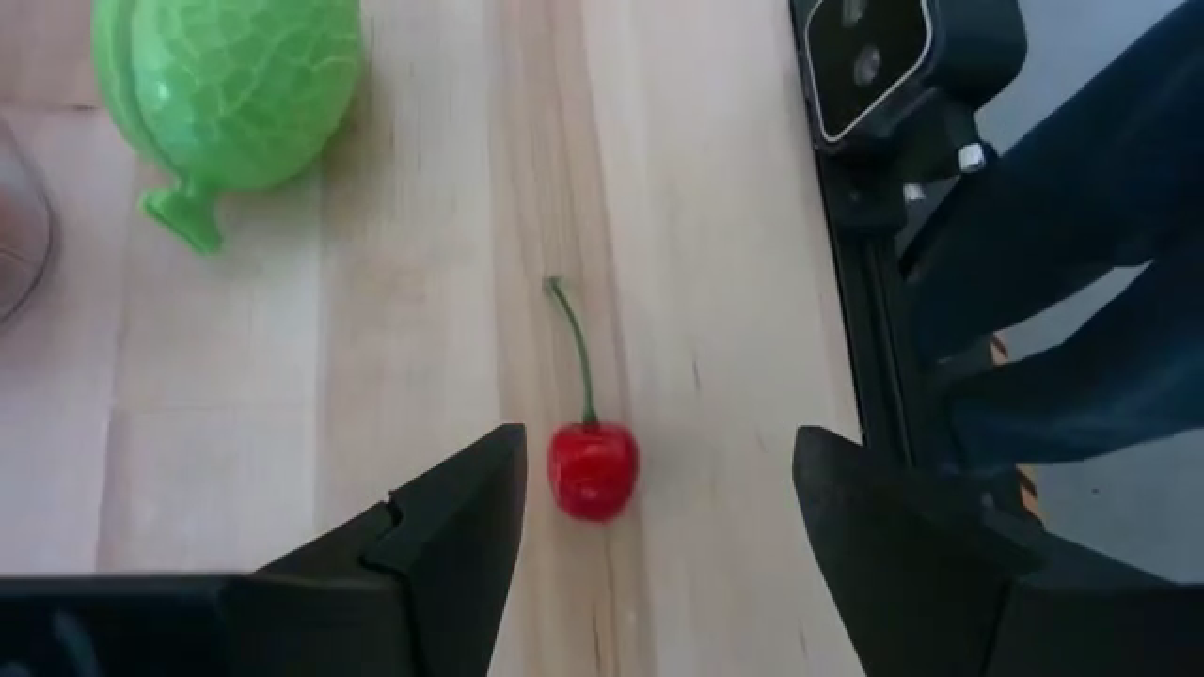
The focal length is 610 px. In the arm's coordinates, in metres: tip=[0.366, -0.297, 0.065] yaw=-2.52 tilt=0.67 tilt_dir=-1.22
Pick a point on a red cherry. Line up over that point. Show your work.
Red cherry: pixel (593, 472)
Where the gripper would land: (619, 468)
Error right in the picture ≈ -0.006 m
Error up in the picture ≈ -0.001 m
Picture right, in the arm's axes = (cos(yaw), sin(yaw)) = (cos(-2.52), sin(-2.52)) = (-0.813, -0.582)
Picture up, in the arm's axes = (-sin(yaw), cos(yaw)) = (0.582, -0.813)
Move = error right × picture right + error up × picture up = -0.006 × (-0.813, -0.582) + (-0.001) × (0.582, -0.813) = (0.004, 0.004) m
New position = tip + move = (0.366, -0.297) + (0.004, 0.004) = (0.370, -0.293) m
Distance to move = √(0.004² + 0.004²) = 0.006 m
Lined up before the move (within 0.02 m)? 0.006 < 0.02, so yes
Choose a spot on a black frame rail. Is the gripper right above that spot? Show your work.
Black frame rail: pixel (885, 247)
Where the gripper would land: (619, 468)
Error right in the picture ≈ 0.080 m
Error up in the picture ≈ 0.063 m
Picture right, in the arm's axes = (cos(yaw), sin(yaw)) = (cos(-2.52), sin(-2.52)) = (-0.813, -0.582)
Picture up, in the arm's axes = (-sin(yaw), cos(yaw)) = (0.582, -0.813)
Move = error right × picture right + error up × picture up = 0.080 × (-0.813, -0.582) + 0.063 × (0.582, -0.813) = (-0.028, -0.098) m
New position = tip + move = (0.366, -0.297) + (-0.028, -0.098) = (0.338, -0.395) m
Distance to move = √((-0.028)² + (-0.098)²) = 0.102 m
Lined up (within 0.02 m)? 0.102 ≥ 0.02, so no
